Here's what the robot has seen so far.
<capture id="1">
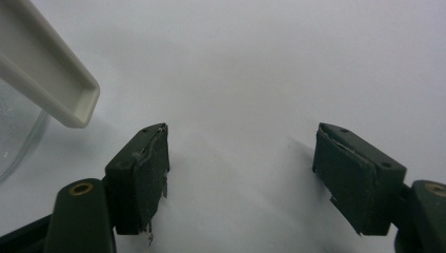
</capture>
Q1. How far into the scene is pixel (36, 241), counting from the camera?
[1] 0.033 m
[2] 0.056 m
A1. [2]

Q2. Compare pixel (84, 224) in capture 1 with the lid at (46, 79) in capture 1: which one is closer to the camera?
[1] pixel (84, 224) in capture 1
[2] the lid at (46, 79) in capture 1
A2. [1]

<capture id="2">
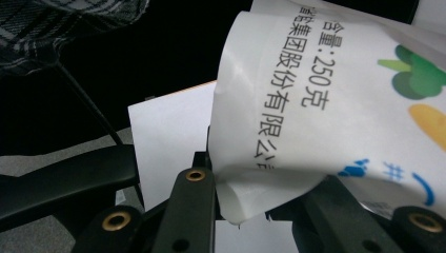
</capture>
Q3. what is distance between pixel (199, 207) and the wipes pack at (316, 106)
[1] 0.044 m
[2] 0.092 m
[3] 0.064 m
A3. [1]

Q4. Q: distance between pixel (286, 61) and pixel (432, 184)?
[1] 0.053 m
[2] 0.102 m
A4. [1]

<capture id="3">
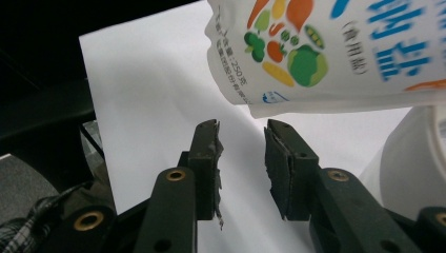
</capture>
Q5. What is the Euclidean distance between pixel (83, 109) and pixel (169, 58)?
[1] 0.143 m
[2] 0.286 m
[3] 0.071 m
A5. [1]

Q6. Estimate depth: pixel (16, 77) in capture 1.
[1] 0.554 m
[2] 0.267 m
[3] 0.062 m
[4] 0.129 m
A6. [3]

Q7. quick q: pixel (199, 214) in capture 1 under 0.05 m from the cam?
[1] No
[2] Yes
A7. [1]

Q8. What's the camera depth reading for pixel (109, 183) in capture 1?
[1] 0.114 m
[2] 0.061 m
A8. [2]

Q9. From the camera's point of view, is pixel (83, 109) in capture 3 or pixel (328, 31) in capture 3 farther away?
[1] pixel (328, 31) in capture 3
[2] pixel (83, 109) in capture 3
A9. [2]

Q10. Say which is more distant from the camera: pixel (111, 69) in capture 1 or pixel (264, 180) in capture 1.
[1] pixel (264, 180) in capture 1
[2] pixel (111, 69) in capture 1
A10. [2]

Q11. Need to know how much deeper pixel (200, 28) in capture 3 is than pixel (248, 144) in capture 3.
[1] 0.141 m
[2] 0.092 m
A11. [1]

